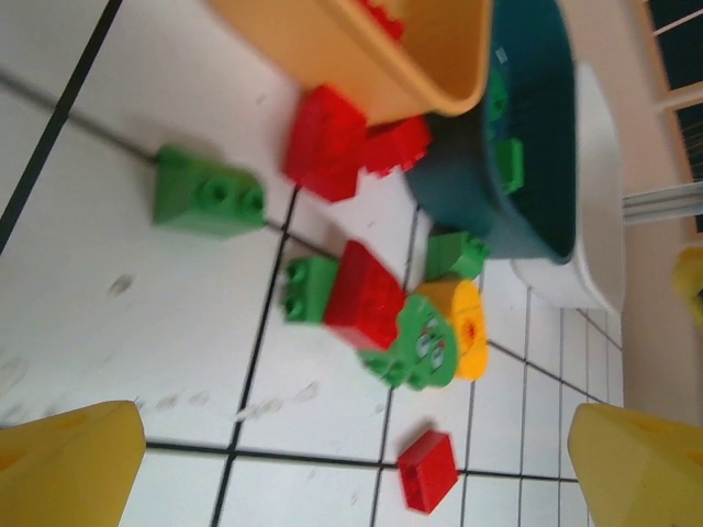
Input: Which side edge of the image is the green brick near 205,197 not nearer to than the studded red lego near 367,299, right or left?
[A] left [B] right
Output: B
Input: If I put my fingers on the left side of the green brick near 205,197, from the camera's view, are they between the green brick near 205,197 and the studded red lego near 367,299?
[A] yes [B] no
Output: B
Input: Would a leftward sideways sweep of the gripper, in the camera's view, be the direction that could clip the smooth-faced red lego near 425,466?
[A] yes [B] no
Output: B
